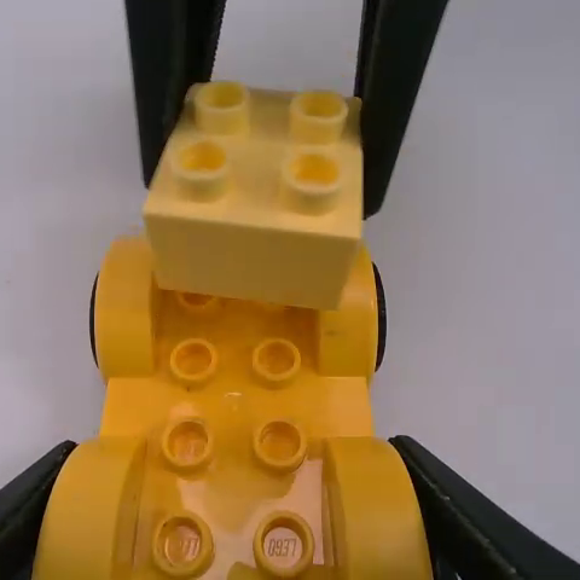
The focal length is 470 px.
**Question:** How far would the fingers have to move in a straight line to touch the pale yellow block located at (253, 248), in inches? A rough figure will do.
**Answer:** about 2 inches

